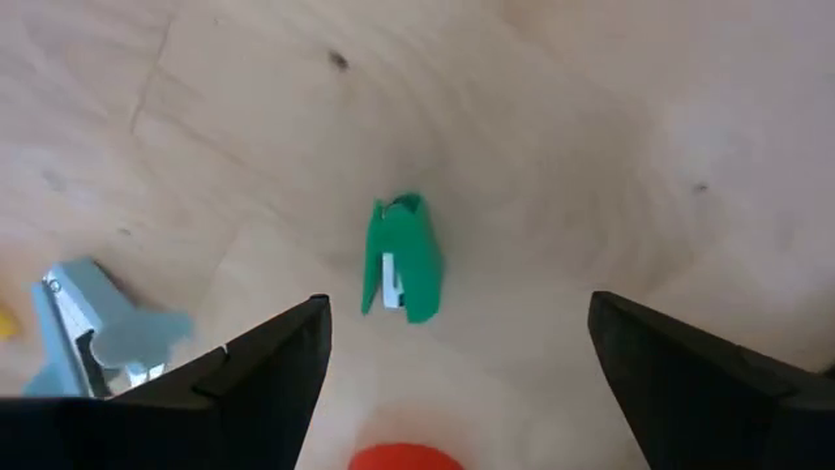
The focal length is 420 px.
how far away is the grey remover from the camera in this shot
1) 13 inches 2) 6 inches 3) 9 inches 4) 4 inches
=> 2
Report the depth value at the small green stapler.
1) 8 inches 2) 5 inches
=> 2
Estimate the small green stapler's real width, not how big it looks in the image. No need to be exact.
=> 1 inch
